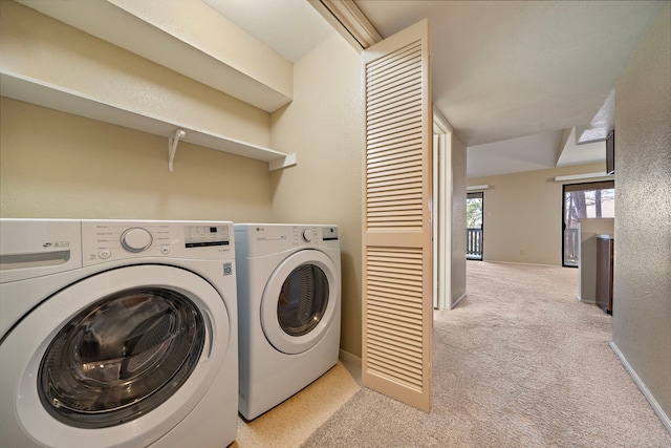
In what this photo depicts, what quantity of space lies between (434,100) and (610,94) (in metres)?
1.30

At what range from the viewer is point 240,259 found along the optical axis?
1.10 metres

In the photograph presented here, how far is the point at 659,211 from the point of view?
1.11 metres

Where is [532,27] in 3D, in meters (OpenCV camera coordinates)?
(0.98, -0.98, 1.18)

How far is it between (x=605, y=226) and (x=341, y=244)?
308 centimetres

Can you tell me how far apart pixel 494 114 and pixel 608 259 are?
6.16 feet

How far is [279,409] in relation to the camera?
3.82 ft

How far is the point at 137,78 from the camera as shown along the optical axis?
143cm

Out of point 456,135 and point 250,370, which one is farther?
point 456,135

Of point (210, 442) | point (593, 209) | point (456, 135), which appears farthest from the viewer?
point (593, 209)

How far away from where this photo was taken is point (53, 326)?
23.8 inches

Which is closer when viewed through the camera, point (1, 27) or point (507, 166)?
point (1, 27)

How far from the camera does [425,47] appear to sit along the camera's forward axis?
1.08m

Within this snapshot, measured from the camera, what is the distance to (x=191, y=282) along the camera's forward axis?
82cm

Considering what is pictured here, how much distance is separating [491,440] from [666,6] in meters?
2.05

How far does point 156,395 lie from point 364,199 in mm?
1169

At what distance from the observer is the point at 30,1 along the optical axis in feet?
3.60

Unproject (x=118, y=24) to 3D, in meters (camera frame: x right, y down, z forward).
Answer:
(-1.13, -1.04, 1.22)

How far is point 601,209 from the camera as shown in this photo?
477 cm

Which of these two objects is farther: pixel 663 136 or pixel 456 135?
pixel 456 135

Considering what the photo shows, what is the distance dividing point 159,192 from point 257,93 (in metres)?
1.01

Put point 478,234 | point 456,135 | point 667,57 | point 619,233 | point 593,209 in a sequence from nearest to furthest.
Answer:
point 667,57 < point 619,233 < point 456,135 < point 593,209 < point 478,234

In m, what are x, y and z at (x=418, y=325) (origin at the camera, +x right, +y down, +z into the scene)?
(0.40, 0.49, 1.14)
